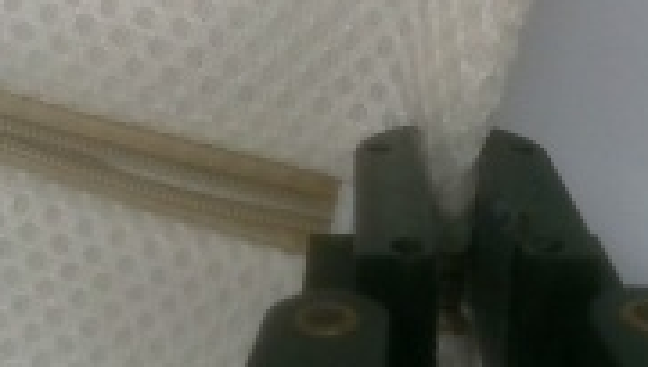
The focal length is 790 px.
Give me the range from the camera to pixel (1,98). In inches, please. Around 4.4in
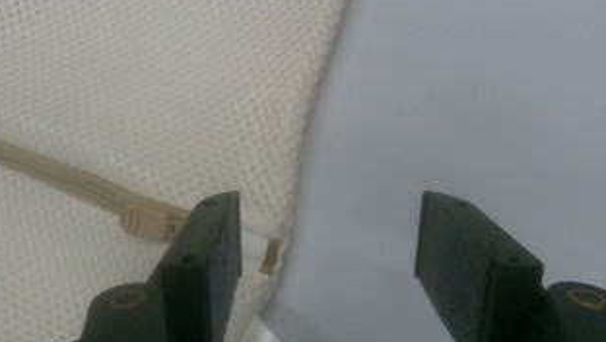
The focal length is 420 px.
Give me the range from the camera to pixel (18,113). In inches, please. Around 7.0in
